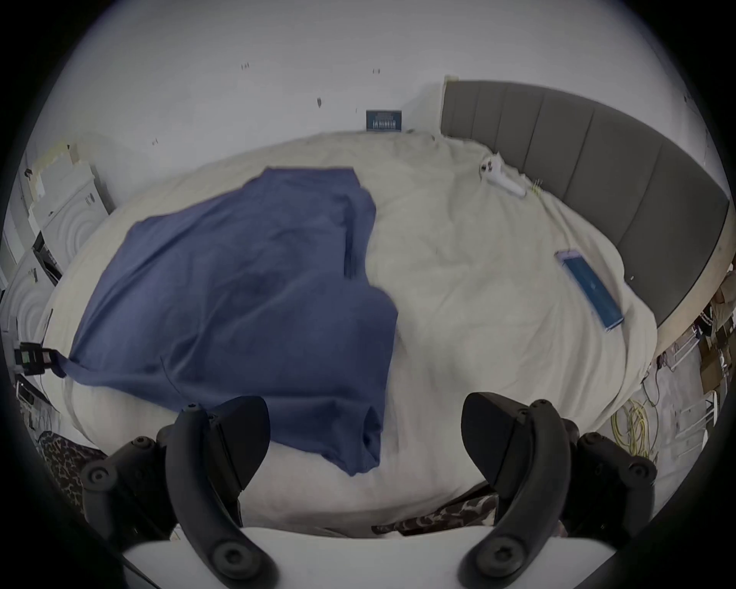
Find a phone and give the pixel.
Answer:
[589,287]

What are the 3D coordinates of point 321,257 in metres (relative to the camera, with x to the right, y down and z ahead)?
(-0.055, -0.044, 0.245)

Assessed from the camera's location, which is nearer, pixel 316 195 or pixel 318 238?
pixel 318 238

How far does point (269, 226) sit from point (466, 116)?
0.81m

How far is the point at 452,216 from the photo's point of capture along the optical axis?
0.30m

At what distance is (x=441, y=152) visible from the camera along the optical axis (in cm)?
52.3

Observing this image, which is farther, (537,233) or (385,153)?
(385,153)

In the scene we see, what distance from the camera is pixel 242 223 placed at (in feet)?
1.01

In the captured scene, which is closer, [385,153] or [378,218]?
[378,218]

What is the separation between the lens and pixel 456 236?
0.28 meters

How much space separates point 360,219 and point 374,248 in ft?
0.18

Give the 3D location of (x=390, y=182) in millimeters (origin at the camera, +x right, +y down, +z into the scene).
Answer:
(42, -212, 376)

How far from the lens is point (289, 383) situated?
164 mm

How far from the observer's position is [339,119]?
82.5 centimetres

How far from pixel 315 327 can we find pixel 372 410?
3.45 inches

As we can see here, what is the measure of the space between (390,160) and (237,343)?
48.9 cm

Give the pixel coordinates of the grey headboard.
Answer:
(597, 180)

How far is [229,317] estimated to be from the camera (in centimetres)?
20.1

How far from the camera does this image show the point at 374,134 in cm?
77.6
